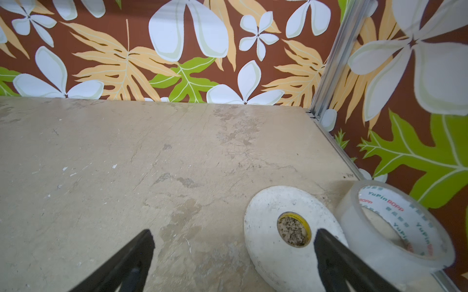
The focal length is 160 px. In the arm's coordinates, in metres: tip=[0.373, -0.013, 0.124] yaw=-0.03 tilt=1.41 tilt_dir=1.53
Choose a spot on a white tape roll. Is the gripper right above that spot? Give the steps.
White tape roll: pixel (285, 235)
Spot straight below the gripper: below the image
Error right in the image: about 0.069 m
Error up in the image: about 0.055 m
Image right, in the arm's axes = (cos(yaw), sin(yaw)) = (cos(-0.03), sin(-0.03)) = (1.000, -0.030)
Image up, in the arm's axes = (-sin(yaw), cos(yaw)) = (0.030, 1.000)
Move = error right * image right + error up * image up = 0.069 * (1.000, -0.030) + 0.055 * (0.030, 1.000) = (0.071, 0.053) m
Goal = tip + move = (0.373, -0.013) + (0.071, 0.053) = (0.444, 0.040) m
Length of the move = sqrt(0.071^2 + 0.053^2) = 0.089 m
Lined up (within 0.02 m)? 0.089 >= 0.02, so no
